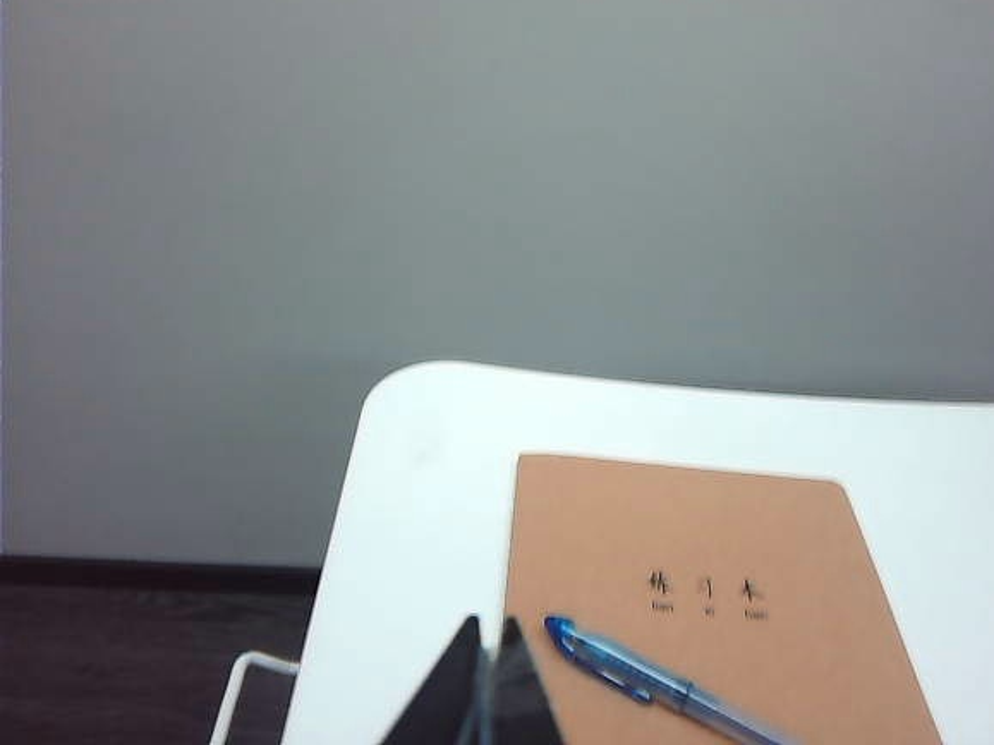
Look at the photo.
The gripper-frame move from the fingertips to the pen is 3 centimeters to the right, 19 centimeters down and 14 centimeters forward.
The gap between the jaw tips and the notebook is about 30 centimeters.
